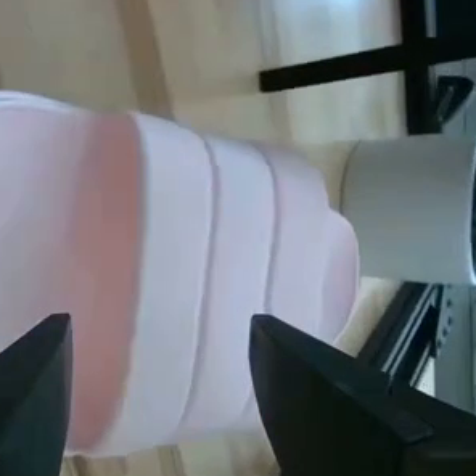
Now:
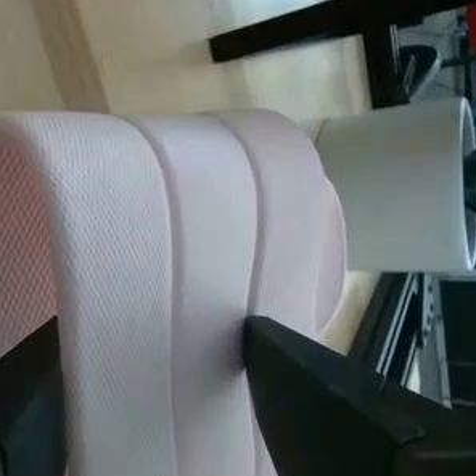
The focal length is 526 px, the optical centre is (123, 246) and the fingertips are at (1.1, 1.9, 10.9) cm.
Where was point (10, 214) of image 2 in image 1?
[111, 189]
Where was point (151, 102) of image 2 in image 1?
[207, 118]
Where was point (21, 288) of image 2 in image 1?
[109, 250]
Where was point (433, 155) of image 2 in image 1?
[446, 183]
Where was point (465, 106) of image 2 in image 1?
out of view
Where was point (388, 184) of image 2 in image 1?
[406, 203]
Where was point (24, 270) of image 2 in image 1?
[113, 236]
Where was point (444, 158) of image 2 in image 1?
[456, 186]
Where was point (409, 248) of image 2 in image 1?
[422, 260]
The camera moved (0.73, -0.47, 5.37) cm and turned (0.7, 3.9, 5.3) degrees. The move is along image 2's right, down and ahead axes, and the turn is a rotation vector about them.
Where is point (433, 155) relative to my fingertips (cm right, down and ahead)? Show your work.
Same point in image 1: (446, 183)
Lens distortion: small
With the camera's turn undone = (446, 183) rotated by (-0.7, -3.9, -5.3) degrees = (392, 165)
Disparity in x = 392 - 433 = -41 px
Pixels from centre = 392 - 123 = 269 px
Depth = (focal length · move right - pixels from centre · move ahead) / disparity = (526 · 0.73 - 269 · 5.37) / (-41) = (383.98 - 1444.53) / (-41) = -1060.55 / (-41) = 25.9 cm
Right of the camera ≈ 15.4 cm
Down from the camera ≈ -4.6 cm
From the fingertips = (right, down, depth) - fingertips = (15.4, -4.6, 25.9) - (1.1, 1.9, 10.9) = (14.3, -6.5, 15.0) cm
Would the fingertips close on that exact spot? no
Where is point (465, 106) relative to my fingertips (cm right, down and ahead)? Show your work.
Same point in image 1: out of view, so can't triangulate
Depth by eye ≈ 27.6 cm
Right of the camera ≈ 18.2 cm
Down from the camera ≈ -7.4 cm
From the fingertips = (right, down, depth) - fingertips = (18.2, -7.4, 27.6) - (1.1, 1.9, 10.9) = (17.1, -9.3, 16.7) cm
Would the fingertips close on that exact spot? no
